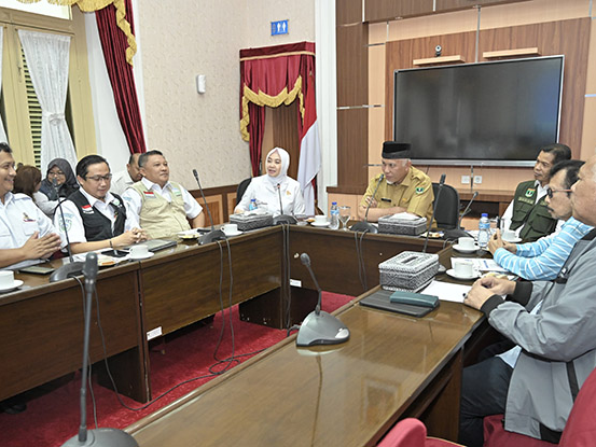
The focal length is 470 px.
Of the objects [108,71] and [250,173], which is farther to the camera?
[250,173]

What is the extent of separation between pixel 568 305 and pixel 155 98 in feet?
14.7

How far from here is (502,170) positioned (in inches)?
182

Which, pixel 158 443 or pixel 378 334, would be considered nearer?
pixel 158 443

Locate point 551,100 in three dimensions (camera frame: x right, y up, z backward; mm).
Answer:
(2296, 1114, -4233)

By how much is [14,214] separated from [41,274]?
0.58 metres

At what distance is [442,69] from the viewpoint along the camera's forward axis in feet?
15.4

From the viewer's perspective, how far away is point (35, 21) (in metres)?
4.02

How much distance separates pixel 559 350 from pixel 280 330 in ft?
7.25

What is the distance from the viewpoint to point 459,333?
55.2 inches

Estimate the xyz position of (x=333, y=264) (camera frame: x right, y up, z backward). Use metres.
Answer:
(0.23, -0.26, -3.00)

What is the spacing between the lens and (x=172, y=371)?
8.92 ft

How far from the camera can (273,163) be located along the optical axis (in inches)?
155

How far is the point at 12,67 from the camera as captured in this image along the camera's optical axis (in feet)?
12.9

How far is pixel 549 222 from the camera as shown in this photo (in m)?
2.67

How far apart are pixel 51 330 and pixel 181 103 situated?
3.66 metres

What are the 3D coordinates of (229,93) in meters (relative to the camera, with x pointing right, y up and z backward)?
(-0.84, 1.58, -5.75)

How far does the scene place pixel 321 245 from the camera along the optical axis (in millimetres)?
3027

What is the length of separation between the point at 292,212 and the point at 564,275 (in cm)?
277

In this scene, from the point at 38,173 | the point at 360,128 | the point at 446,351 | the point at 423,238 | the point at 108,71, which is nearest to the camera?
the point at 446,351

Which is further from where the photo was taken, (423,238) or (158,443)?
(423,238)

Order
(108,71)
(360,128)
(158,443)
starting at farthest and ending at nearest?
(360,128) > (108,71) > (158,443)

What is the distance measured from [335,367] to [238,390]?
0.26 meters
